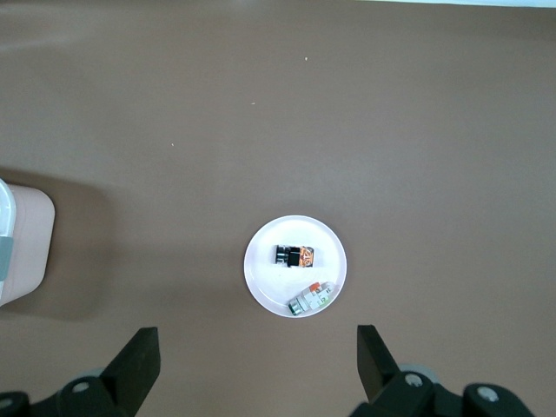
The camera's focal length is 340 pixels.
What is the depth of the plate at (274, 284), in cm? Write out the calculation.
Actual span ≈ 18.4 cm
Edges: (244, 266), (346, 266)
Apparent span = 346 - 244 = 102 px
Depth = focal length × actual span / apparent span = 340 × 18.4 / 102 = 61.3 cm
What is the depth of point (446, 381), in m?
0.617
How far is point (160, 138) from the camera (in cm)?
62.2
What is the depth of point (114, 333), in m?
0.619
